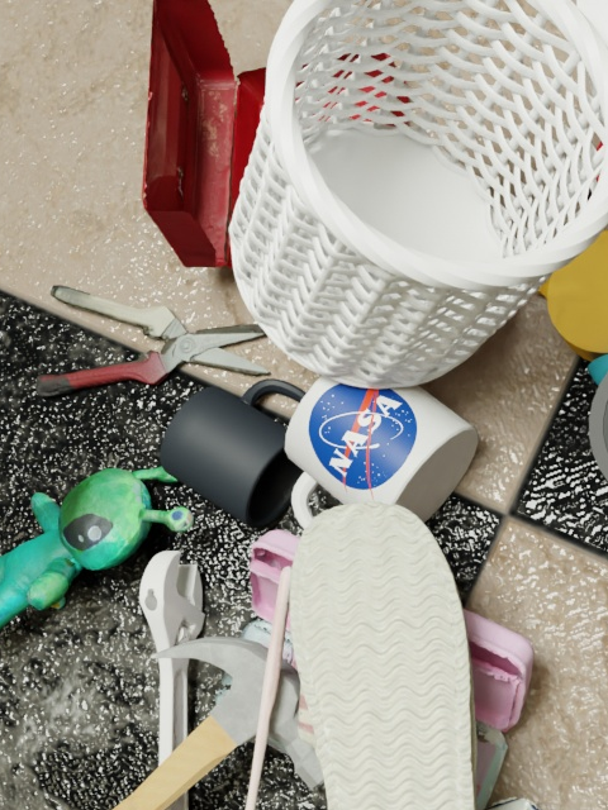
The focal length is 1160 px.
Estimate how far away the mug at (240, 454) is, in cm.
80.9
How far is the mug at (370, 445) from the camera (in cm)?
76.1
